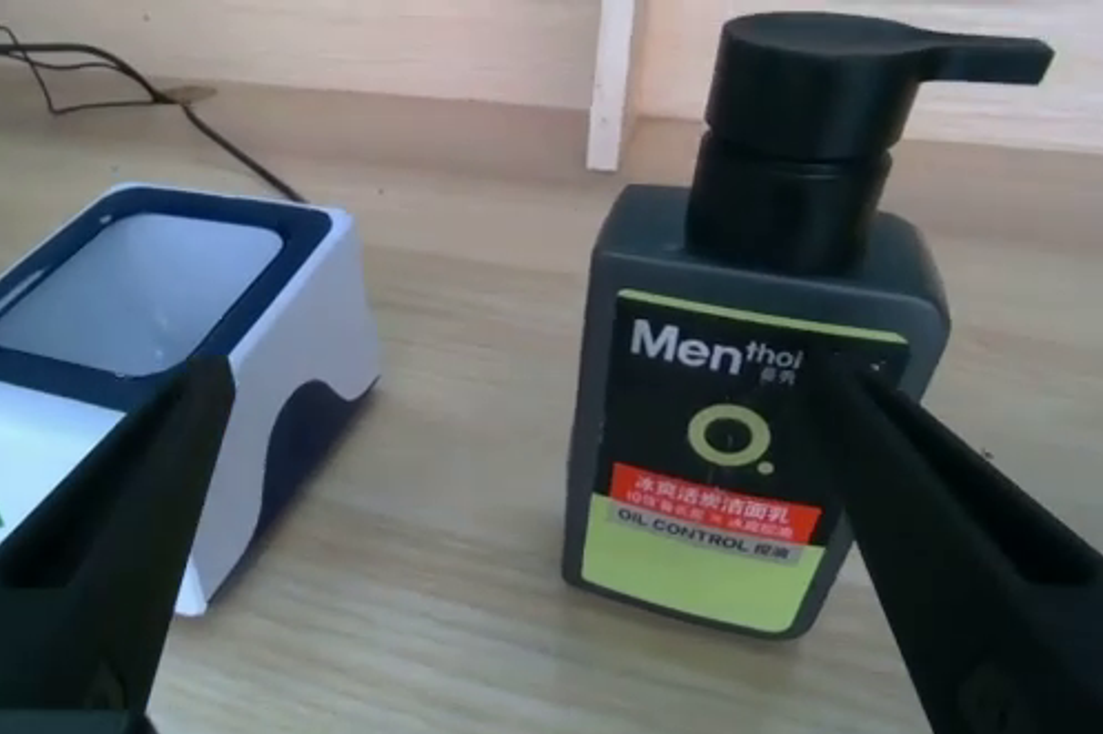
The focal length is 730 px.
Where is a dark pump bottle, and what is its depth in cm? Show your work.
Pixel: (753, 269)
Opposite edges: (599, 235), (938, 361)
Size in the image = √((938 − 599)² + (361 − 235)²) = 362 px
Actual size ≈ 6.7 cm
Distance = focal length × actual size ÷ size in the image = 730 × 6.7 ÷ 362 = 13.5 cm
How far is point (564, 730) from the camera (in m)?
0.178
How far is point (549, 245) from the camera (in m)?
0.366
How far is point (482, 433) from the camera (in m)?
0.259
